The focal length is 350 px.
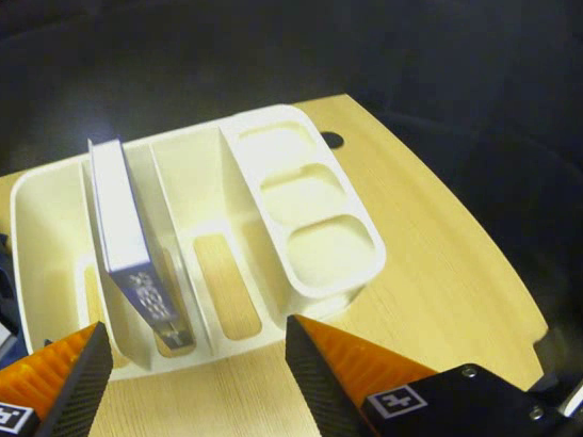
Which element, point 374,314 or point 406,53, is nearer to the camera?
point 374,314

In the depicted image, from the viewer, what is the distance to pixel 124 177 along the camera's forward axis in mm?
240

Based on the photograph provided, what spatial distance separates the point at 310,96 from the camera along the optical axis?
675mm

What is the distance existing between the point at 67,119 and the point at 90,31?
0.197 m

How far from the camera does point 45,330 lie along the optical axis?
0.267 metres

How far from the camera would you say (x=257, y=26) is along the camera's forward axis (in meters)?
0.459

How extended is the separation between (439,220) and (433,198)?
2.00 inches

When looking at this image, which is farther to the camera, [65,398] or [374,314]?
[374,314]

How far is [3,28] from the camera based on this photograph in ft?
0.840

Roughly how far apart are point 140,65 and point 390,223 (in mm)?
474

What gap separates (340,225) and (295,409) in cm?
24.2

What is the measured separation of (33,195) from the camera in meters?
0.301

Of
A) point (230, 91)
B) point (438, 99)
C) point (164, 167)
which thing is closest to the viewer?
point (164, 167)

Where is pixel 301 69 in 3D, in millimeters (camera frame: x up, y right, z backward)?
(309, 34, -593)

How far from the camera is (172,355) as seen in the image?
0.370 meters

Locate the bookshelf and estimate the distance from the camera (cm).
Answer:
(192, 241), 47.1 cm

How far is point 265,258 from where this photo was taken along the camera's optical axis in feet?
1.177

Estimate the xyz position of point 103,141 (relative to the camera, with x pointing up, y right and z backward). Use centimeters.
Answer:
(16.0, -33.7, -54.6)
